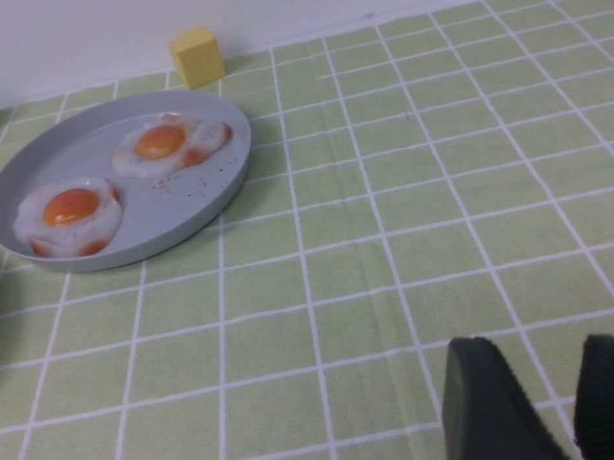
In camera coordinates, the egg plate at column 194, row 209 has a depth of 38.2 centimetres.
From the viewpoint of this photo, pixel column 347, row 72 is 48.5 centimetres away.
The camera sees pixel column 134, row 156 at a depth of 43.0 centimetres.
Comparing pixel column 328, row 341 with pixel column 611, row 139, the nearer to the camera is pixel column 328, row 341.
In this image, the depth of pixel column 286, row 183 is roughly 39.1 centimetres.
Pixel column 603, row 376 is at a depth of 10.0 centimetres.
As the crow flies, pixel column 286, row 183 to the egg plate at column 194, row 209 is 6.2 centimetres.
